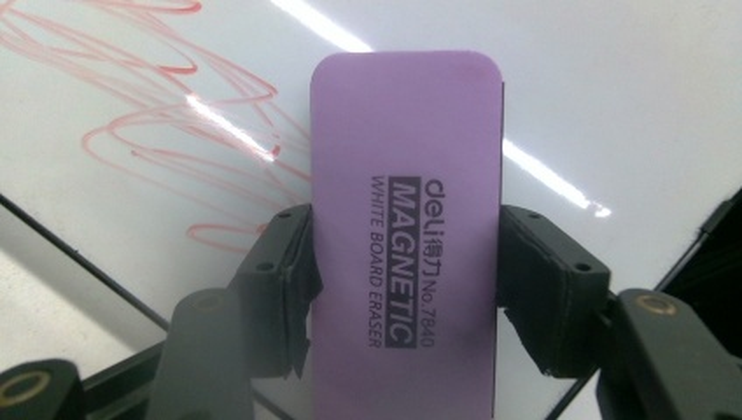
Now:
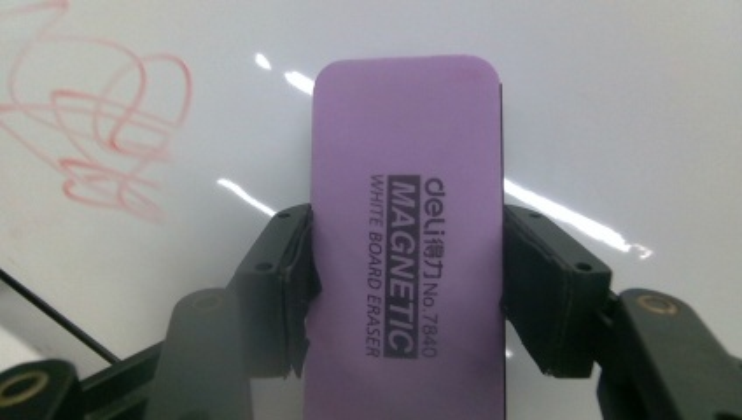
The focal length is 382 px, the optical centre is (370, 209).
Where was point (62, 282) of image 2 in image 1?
out of view
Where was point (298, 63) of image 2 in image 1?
out of view
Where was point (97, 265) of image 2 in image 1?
out of view
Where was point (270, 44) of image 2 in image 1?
out of view
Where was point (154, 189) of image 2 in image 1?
[31, 21]
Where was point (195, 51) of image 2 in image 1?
out of view
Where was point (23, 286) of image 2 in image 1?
out of view
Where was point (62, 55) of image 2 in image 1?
out of view
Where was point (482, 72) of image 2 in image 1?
moved
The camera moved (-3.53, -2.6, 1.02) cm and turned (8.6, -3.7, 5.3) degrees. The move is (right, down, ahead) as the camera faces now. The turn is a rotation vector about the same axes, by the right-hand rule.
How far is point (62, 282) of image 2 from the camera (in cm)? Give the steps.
In image 1: out of view, so can't triangulate
Depth ≈ 13.5 cm
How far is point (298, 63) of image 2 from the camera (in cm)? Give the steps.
In image 1: out of view, so can't triangulate
Depth ≈ 13.1 cm
